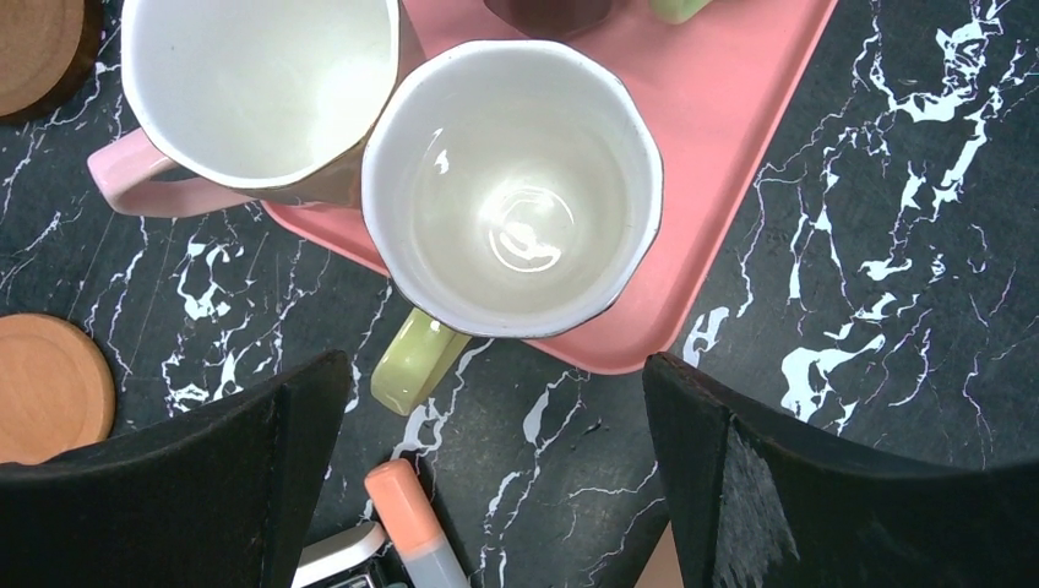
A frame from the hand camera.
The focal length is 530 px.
In which direction, leftward or rightward from the camera, would a sideways sweep of the yellow-green cup seen at 512,189 bring it into contact with the pink cup seen at 257,92? Answer in JSON. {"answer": "leftward"}
Suppose someone rolled the pink cup seen at 257,92 directly at the yellow-green cup seen at 512,189. Would it head toward the left or right of the photo? Answer in JSON. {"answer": "right"}
If you covered the half of the photo that does show the part of the pink tray seen at 760,110, which half would stay visible, left or right? Answer in JSON. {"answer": "left"}
